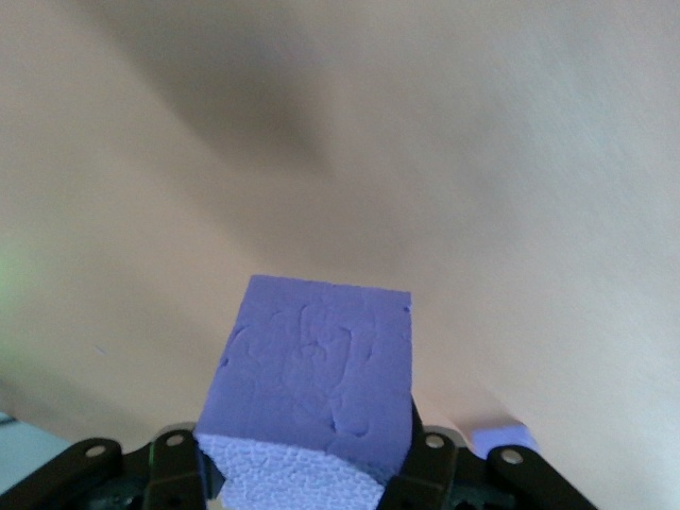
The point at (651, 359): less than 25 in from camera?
Yep

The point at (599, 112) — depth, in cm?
19.9 cm.

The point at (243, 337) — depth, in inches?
The point at (243, 337) sits about 5.1 in away.

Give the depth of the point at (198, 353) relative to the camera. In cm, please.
41.2 cm from the camera.

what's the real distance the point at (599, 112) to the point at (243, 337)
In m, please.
The distance is about 0.196 m.

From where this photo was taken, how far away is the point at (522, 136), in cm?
About 21.3 cm.

